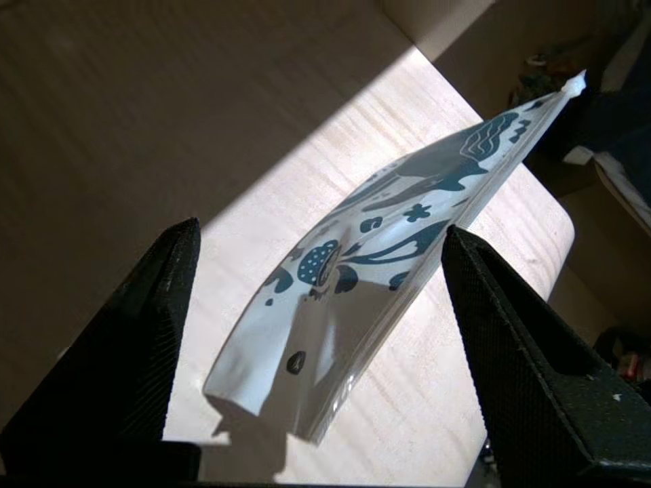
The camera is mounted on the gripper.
Is the surface at (594, 102) set back farther from the camera than the surface at (239, 413)? Answer: yes
Which is at less depth: the surface at (147, 198) or the surface at (0, 343)? Answer: surface at (0, 343)
What's the depth to the surface at (620, 194)? (Unit: metres) Answer: 1.167
Give me the range from the camera to the surface at (633, 41). (Unit: metres) Answer: 1.466
Distance of the surface at (275, 87) from the lens? (Unit: metres) Answer: 0.265
Measure the straight-line distance from the surface at (620, 194) to the surface at (275, 87). (Unit: metres) Answer: 1.183
